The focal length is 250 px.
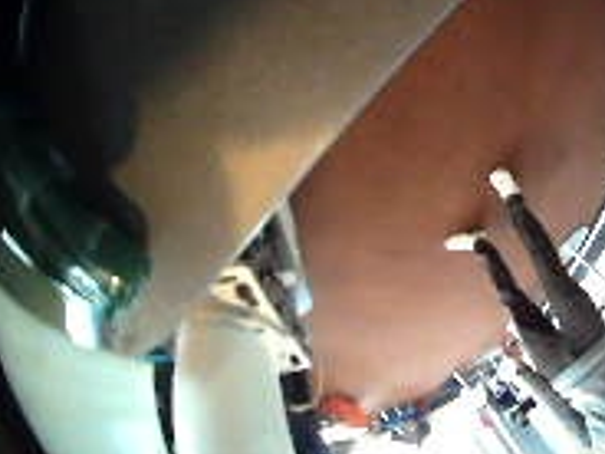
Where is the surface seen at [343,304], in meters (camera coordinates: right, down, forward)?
(0.223, 0.467, 1.483)

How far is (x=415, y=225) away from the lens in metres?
1.131

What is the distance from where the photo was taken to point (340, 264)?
1260 millimetres

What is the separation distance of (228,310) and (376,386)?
319.6cm

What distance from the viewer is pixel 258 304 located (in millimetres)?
220

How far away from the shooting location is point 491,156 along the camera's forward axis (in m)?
0.889

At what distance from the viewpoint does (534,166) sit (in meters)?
0.914

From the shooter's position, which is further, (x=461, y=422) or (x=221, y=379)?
(x=461, y=422)

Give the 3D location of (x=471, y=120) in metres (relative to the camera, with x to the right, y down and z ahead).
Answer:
(0.659, -0.450, 0.783)

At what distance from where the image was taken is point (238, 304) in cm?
21.6

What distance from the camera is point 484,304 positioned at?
184.3cm

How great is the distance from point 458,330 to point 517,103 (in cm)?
227.4

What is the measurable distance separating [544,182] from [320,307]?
1616 millimetres

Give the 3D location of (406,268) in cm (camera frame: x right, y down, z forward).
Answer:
(57.4, 24.9, 133.4)

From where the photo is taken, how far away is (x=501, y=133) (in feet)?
2.657

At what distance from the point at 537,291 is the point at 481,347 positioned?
1.279 m

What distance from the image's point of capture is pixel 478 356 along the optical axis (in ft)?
9.945

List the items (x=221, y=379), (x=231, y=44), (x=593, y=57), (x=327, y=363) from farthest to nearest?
(x=327, y=363) → (x=593, y=57) → (x=221, y=379) → (x=231, y=44)

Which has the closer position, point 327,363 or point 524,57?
point 524,57

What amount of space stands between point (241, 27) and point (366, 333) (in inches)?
77.20

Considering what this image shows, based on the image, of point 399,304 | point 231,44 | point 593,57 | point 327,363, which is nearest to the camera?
point 231,44

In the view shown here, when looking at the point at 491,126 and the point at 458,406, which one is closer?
the point at 491,126

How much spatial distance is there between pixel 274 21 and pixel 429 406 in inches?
227.44
